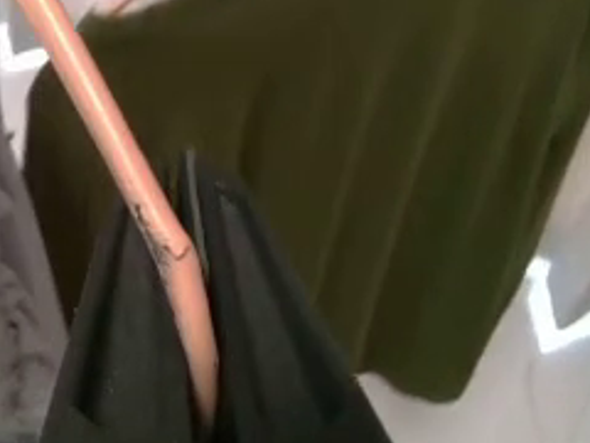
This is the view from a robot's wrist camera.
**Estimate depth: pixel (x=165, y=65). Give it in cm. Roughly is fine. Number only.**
35

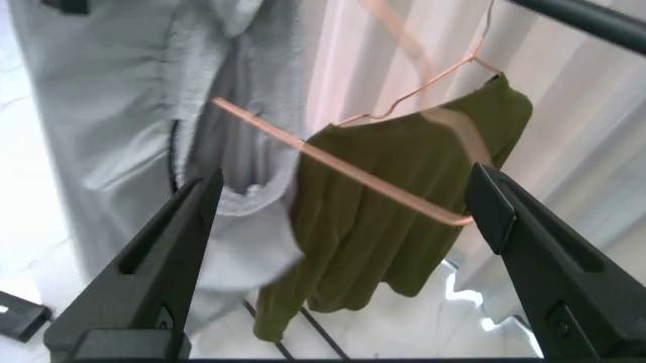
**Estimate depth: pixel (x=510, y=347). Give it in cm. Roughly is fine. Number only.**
125

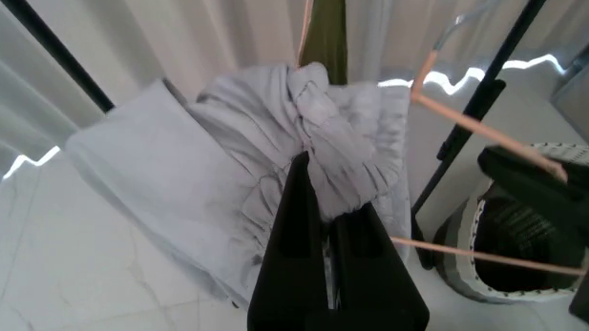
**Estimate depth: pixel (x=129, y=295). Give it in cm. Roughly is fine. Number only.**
118

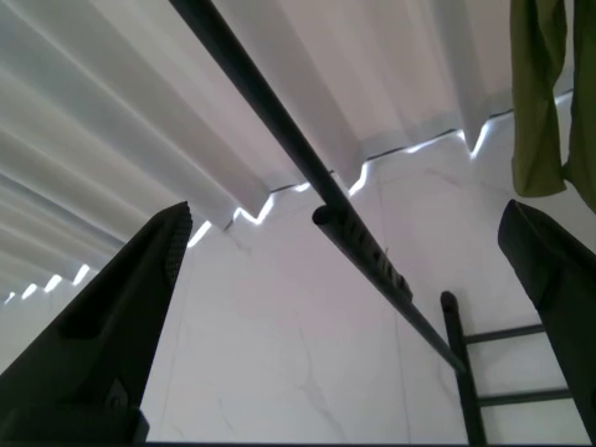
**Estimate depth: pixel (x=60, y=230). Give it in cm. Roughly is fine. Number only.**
154

